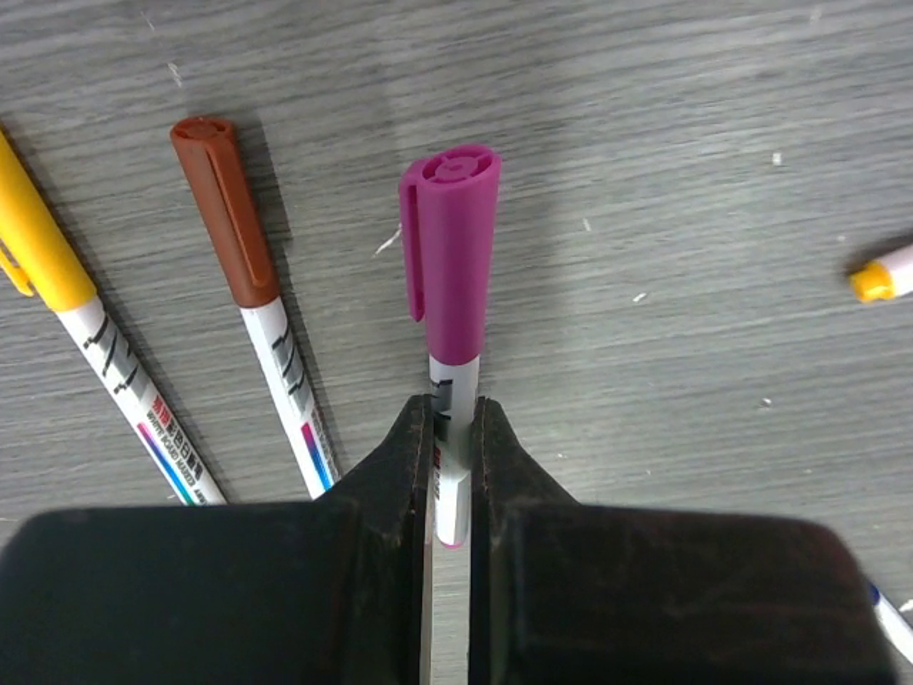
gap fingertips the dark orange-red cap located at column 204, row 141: 8.4 cm
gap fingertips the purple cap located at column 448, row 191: 8.0 cm
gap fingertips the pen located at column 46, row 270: 10.2 cm
